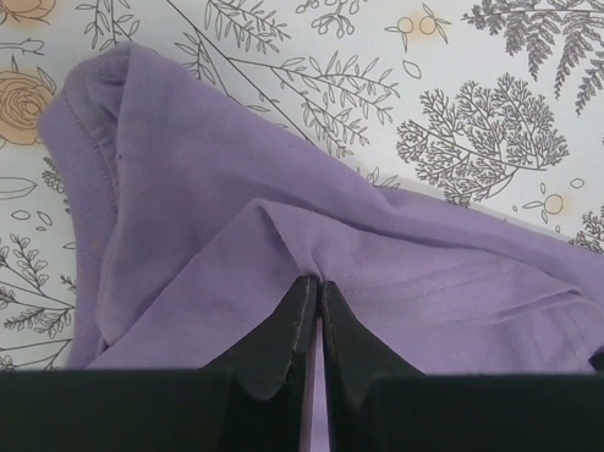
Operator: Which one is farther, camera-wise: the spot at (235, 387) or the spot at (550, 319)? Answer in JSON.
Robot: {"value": "spot at (550, 319)"}
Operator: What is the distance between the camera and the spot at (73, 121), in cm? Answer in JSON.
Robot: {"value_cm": 17.4}
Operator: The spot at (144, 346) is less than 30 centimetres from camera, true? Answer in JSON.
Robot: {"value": true}
